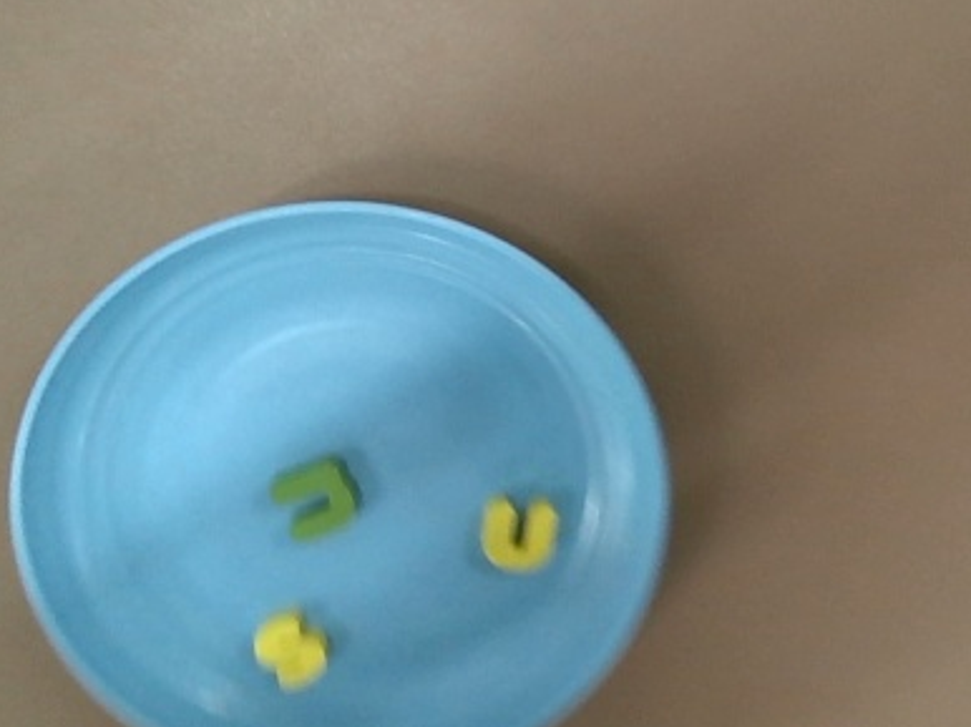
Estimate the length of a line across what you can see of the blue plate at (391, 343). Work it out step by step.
Physical size ≈ 19.8 cm
Edge pixels: (11, 498), (667, 498)
Size in pixels = 667 - 11 = 656 px
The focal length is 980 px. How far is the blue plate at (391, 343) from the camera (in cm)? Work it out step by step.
Distance = focal length · physical size / size in pixels = 980 · 19.8 / 656 = 29.6 cm
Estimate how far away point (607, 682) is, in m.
0.364
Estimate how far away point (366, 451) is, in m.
0.317
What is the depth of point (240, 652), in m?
0.327
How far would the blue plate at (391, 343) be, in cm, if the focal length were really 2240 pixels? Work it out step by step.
Distance = focal length · physical size / size in pixels = 2240 · 19.8 / 656 = 67.6 cm
